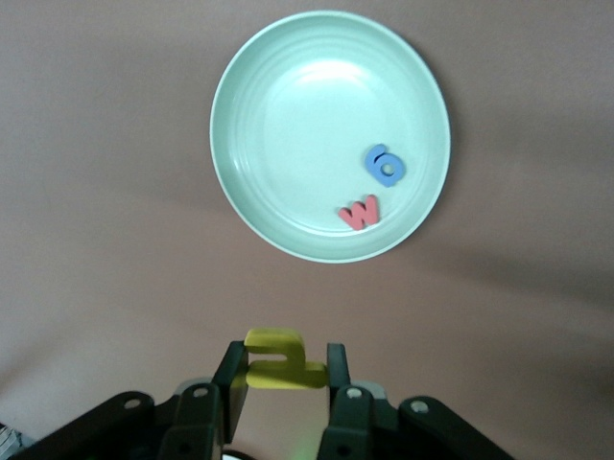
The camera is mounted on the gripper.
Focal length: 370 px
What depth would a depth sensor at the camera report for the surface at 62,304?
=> ~533 millimetres
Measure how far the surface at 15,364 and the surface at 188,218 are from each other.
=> ~522 millimetres
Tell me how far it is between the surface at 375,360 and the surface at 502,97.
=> ~279 millimetres
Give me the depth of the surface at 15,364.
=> ~649 millimetres
